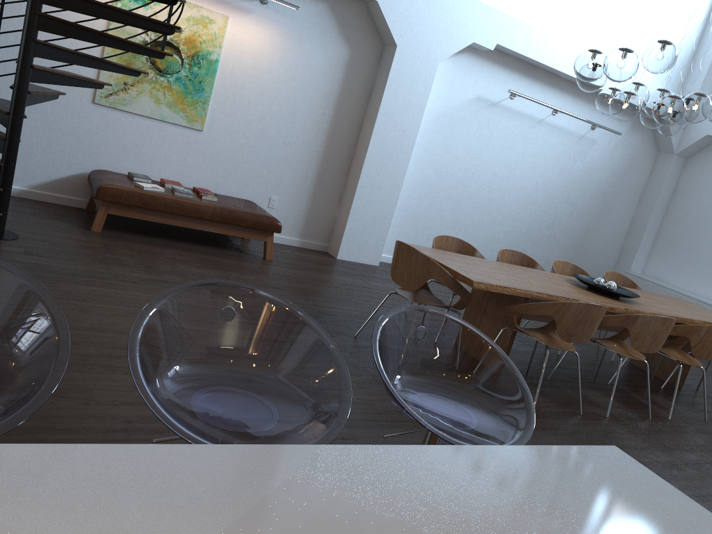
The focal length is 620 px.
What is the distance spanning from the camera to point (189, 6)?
615 cm

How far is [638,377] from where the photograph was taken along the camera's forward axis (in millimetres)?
5996

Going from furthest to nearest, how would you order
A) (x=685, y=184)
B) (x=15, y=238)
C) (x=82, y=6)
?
1. (x=685, y=184)
2. (x=15, y=238)
3. (x=82, y=6)

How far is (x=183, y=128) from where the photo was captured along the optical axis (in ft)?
21.3

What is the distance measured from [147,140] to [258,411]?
18.2ft

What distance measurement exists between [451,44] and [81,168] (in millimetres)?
4336

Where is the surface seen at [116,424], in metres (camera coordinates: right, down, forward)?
(-1.04, 0.68, 2.67)

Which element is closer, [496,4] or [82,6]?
[82,6]

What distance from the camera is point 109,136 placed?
244 inches

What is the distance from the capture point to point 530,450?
1487mm

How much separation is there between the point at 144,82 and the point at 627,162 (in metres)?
7.16

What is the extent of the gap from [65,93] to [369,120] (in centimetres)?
328

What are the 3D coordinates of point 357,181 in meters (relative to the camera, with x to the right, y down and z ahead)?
(0.02, -1.01, 7.28)

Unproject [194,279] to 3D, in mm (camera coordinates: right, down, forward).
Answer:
(-1313, 105, 5010)

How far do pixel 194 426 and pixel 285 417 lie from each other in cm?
24

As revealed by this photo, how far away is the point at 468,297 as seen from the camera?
4476 millimetres

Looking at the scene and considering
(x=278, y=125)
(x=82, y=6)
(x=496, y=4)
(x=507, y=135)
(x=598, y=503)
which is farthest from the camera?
(x=507, y=135)

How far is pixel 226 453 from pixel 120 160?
5.83m

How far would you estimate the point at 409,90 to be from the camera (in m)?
7.18

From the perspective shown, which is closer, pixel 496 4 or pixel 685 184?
pixel 496 4

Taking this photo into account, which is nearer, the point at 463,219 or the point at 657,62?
the point at 657,62

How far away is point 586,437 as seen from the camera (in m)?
4.08

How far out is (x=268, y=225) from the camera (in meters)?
6.27
